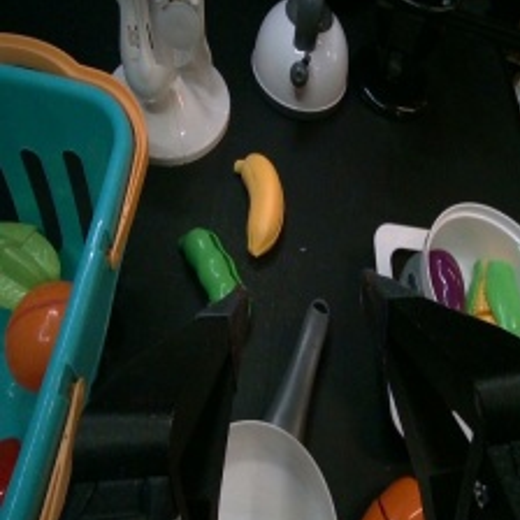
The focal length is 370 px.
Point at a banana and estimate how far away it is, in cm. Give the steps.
Pixel: (261, 200)
Edge pixels: (249, 206), (283, 200)
Apparent size = sqrt((283 - 249)**2 + (206 - 200)**2) = 35 px
Physical size ~ 3.0 cm
Depth = focal length * physical size / apparent size = 370 * 3.0 / 35 = 31.7 cm
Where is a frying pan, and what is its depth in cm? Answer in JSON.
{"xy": [279, 467], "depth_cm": 25.4}
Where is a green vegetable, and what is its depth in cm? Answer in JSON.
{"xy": [214, 263], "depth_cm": 28.4}
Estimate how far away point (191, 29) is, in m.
0.30
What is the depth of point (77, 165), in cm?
24.2
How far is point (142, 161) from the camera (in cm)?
20.2
